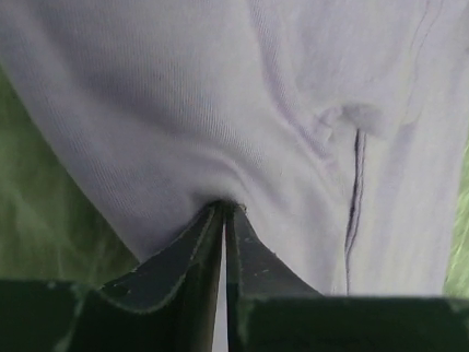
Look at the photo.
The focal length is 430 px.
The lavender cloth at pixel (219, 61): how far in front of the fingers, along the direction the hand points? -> Approximately 2.2 cm.
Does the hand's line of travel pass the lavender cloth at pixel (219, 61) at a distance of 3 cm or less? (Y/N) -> N
